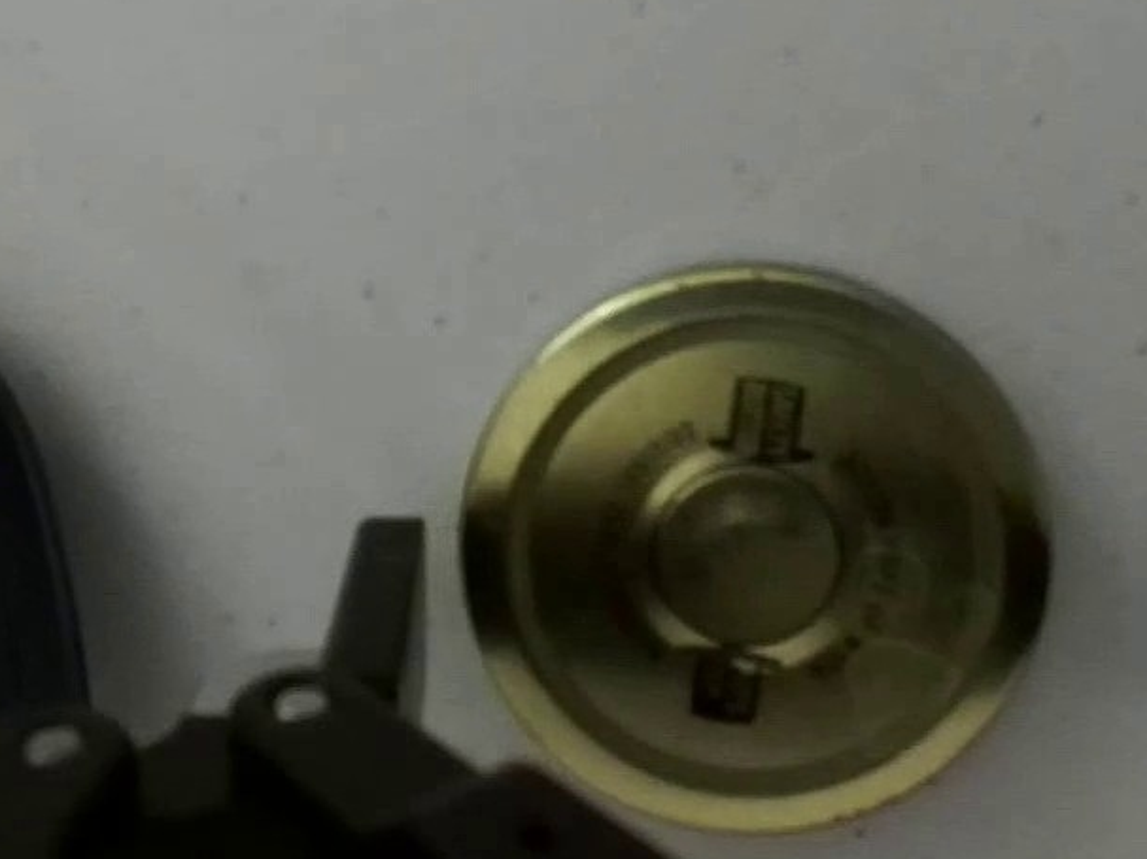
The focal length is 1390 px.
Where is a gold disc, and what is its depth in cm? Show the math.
Pixel: (754, 512)
Endpoints: (463, 548), (1047, 548)
Size in pixels = 1047 - 463 = 584 px
Real size ≈ 6.8 cm
Distance = focal length × real size / size in pixels = 1390 × 6.8 / 584 = 16.2 cm
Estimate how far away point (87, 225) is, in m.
0.17
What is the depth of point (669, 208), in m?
0.16
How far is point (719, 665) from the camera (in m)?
0.16
